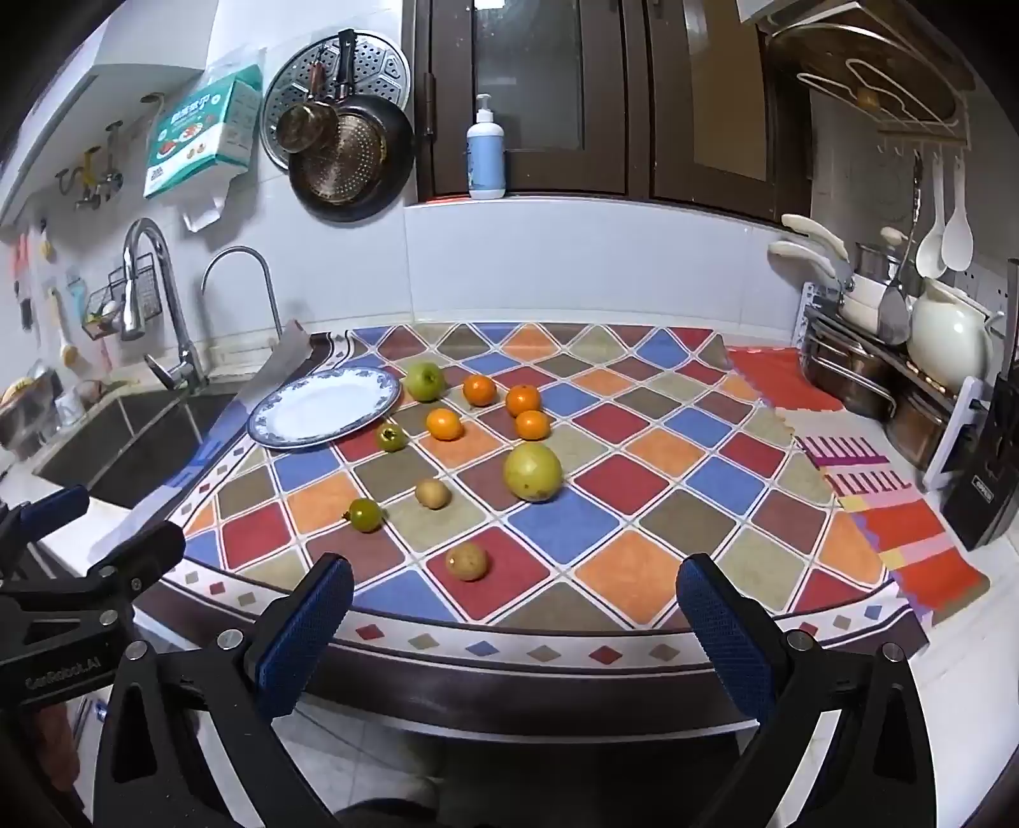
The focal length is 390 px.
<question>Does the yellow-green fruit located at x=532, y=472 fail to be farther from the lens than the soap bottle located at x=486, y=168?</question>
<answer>Yes</answer>
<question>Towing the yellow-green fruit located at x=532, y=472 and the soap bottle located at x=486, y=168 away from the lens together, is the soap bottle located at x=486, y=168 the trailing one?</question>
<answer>No</answer>
